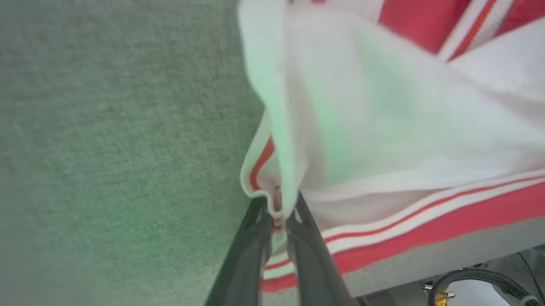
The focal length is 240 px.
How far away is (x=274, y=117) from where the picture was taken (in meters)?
0.07

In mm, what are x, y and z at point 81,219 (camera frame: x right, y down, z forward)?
(-63, 22, 79)

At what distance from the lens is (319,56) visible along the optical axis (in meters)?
0.06

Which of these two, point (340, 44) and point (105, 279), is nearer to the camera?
point (340, 44)

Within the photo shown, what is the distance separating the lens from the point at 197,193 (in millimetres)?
82

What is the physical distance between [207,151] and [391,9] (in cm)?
6.6

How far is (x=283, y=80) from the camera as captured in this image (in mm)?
66

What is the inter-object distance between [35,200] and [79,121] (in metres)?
0.03

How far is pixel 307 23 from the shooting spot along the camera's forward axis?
0.197 ft

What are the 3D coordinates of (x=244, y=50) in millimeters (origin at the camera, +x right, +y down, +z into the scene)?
(-7, -26, 61)

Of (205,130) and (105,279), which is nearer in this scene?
(205,130)

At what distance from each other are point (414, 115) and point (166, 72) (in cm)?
7.7

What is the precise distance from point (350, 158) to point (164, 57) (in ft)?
0.21

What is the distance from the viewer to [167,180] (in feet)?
0.26

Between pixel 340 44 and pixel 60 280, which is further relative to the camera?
pixel 60 280

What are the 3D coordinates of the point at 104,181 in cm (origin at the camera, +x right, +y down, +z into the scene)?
(-5.1, 0.9, 7.4)

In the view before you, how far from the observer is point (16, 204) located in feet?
0.24

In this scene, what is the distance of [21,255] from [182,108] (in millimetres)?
82

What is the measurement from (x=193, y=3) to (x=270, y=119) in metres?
0.03

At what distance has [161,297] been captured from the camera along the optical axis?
11.0cm

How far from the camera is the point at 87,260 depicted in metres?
0.09
